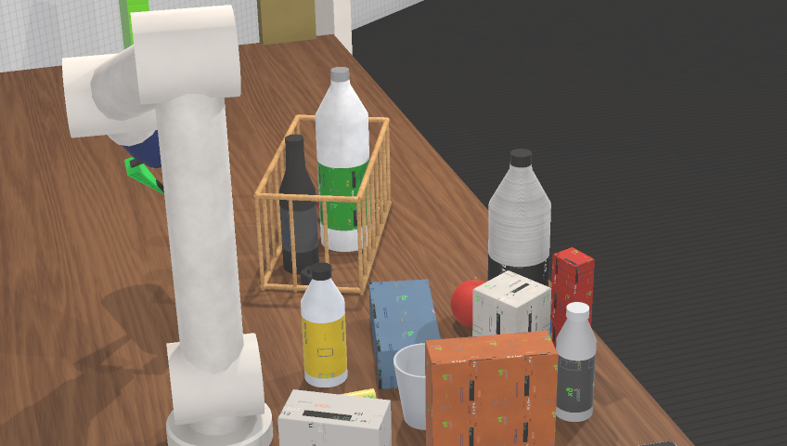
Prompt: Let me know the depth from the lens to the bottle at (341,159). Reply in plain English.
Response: Maybe 2.22 m.

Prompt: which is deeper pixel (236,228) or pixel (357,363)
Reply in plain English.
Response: Pixel (236,228).

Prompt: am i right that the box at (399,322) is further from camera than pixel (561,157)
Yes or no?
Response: no

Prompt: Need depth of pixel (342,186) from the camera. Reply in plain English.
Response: 2.24 m, roughly.

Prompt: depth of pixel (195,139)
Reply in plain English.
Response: Maybe 1.58 m.

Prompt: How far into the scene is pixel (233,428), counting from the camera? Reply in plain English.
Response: Somewhere near 1.76 m.

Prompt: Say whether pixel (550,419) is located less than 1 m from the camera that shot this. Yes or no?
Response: no

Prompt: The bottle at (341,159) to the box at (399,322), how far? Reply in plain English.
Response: It's about 0.38 m.

